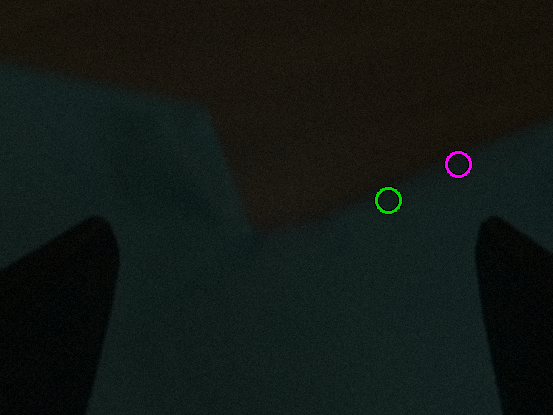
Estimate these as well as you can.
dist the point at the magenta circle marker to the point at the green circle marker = 4.8 cm
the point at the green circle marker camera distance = 37.4 cm
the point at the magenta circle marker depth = 39.5 cm
